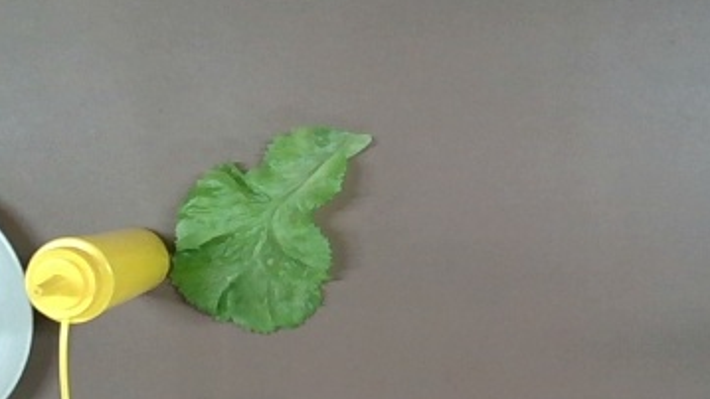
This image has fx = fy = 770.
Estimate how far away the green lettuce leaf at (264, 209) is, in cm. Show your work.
Physical size ≈ 14.1 cm
Edge pixels: (231, 321), (288, 132)
Apparent size = √((288 - 231)² + (321 - 132)²) = 197 px
Depth = focal length · physical size / apparent size = 770 · 14.1 / 197 = 55.1 cm
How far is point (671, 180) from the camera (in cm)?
55.1
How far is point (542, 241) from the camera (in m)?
0.56
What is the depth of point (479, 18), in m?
0.53
